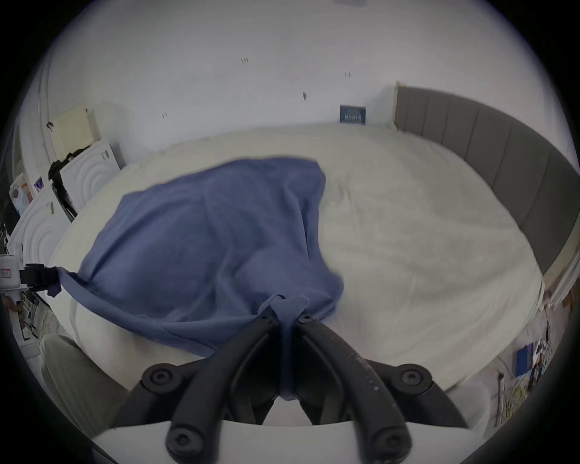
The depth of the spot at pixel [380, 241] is 23 centimetres.
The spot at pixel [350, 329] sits 16 centimetres from the camera.
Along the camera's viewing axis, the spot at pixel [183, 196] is 32 centimetres out.
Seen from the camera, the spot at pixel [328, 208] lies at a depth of 29 centimetres.
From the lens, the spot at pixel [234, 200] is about 30 centimetres away.
